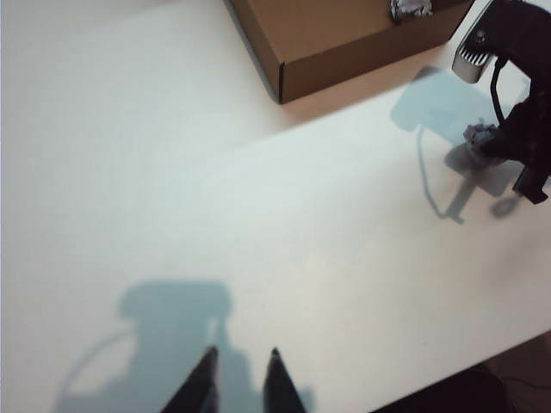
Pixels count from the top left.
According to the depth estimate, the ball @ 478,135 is 36.9 cm from the camera.
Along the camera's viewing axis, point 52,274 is 34.9 cm out.
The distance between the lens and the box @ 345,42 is 35.5 cm.
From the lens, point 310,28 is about 43.5 cm away.
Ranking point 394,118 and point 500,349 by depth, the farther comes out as point 394,118.
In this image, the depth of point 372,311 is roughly 34.6 cm.
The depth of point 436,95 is 41.5 cm.
